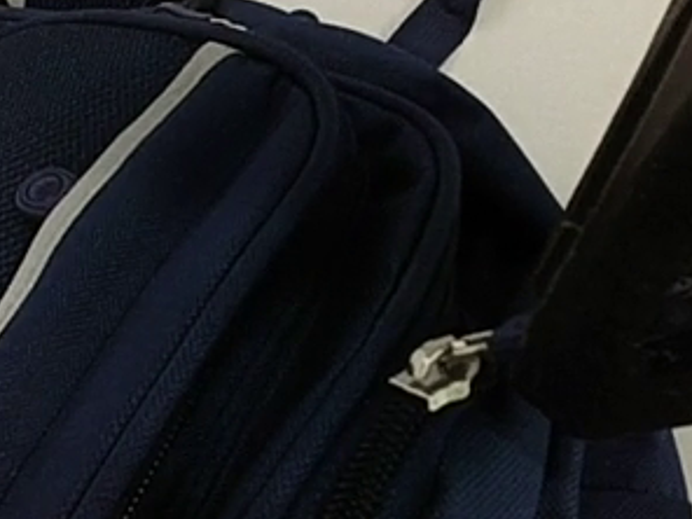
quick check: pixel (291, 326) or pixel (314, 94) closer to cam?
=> pixel (291, 326)
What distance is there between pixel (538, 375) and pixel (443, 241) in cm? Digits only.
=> 5.1
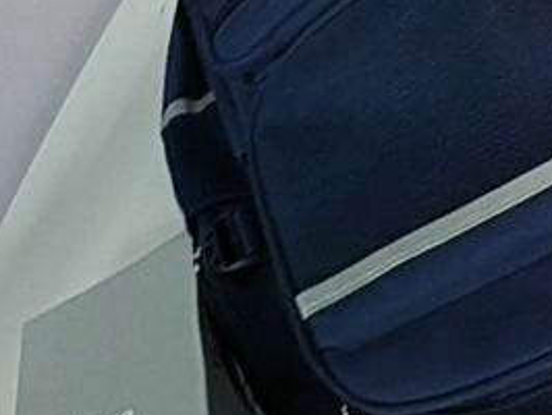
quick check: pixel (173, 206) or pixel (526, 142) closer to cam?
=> pixel (526, 142)
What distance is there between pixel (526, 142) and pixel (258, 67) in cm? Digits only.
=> 13.1
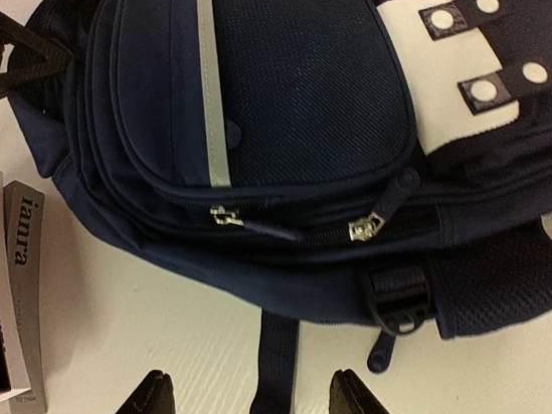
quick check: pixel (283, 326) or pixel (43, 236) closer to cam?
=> pixel (283, 326)
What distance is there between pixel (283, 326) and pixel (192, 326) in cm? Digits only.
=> 6.4
